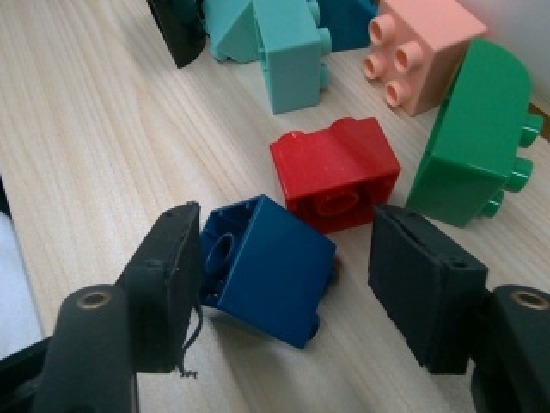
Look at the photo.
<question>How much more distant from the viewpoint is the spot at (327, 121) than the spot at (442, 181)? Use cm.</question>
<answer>~4.1 centimeters</answer>
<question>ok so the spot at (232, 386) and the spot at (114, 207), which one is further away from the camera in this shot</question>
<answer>The spot at (114, 207)</answer>
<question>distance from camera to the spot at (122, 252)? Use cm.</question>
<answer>~12.8 centimeters</answer>
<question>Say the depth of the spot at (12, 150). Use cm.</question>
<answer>~15.3 centimeters</answer>
